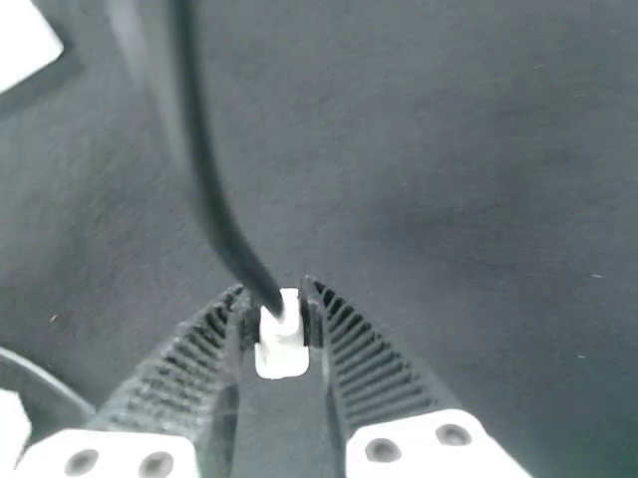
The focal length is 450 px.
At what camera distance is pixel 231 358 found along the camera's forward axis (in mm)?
98

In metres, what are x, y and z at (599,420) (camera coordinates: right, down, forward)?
(0.133, 0.088, 0.210)

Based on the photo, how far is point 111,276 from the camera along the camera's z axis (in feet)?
0.672

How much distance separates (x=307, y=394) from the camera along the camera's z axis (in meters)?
0.205

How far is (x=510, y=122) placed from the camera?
0.219m

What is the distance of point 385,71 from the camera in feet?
0.716

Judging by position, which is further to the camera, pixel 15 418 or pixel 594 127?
pixel 594 127

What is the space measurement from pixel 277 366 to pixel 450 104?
15.6 cm

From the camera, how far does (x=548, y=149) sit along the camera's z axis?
21.9cm

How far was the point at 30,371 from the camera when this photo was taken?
20.0 cm

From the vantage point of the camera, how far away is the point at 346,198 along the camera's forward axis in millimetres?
213

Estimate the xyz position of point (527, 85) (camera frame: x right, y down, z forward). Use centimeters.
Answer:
(10.4, -7.1, 22.1)

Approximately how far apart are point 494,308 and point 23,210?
0.722 ft

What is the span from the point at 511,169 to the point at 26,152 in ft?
0.742

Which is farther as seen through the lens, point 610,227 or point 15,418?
point 610,227

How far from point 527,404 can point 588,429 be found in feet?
0.102

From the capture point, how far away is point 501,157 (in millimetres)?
217

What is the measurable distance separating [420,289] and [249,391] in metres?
0.091

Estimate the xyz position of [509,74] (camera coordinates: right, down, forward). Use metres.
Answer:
(0.095, -0.077, 0.221)

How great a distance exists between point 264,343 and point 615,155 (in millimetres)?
199
